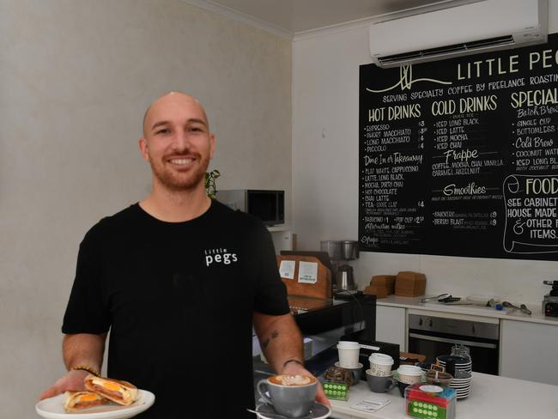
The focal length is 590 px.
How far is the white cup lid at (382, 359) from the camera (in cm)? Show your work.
Edges: (368, 357), (393, 360)
Actual size ≈ 10.2 cm
Size in pixels = √((393 - 368)² + (360 - 357)²) = 25 px
Distance = focal length · actual size / size in pixels = 590 · 10.2 / 25 = 240.7 cm
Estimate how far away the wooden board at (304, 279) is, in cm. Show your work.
Edges: (280, 276), (332, 276)
Actual size ≈ 25.0 cm
Size in pixels = 332 - 280 = 52 px
Distance = focal length · actual size / size in pixels = 590 · 25.0 / 52 = 283.7 cm
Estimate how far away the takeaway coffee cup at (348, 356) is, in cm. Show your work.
Edges: (348, 341), (348, 369)
Actual size ≈ 11.5 cm
Size in pixels = 369 - 341 = 28 px
Distance = focal length · actual size / size in pixels = 590 · 11.5 / 28 = 242.3 cm
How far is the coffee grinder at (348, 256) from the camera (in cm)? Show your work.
Edges: (350, 240), (345, 290)
Actual size ≈ 38.5 cm
Size in pixels = √((350 - 345)² + (290 - 240)²) = 50 px
Distance = focal length · actual size / size in pixels = 590 · 38.5 / 50 = 454.3 cm
